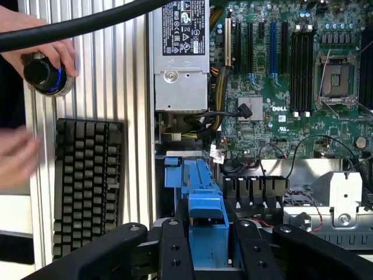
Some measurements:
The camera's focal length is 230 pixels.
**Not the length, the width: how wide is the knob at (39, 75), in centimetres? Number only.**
5.5

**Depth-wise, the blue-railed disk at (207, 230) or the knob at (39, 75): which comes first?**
blue-railed disk

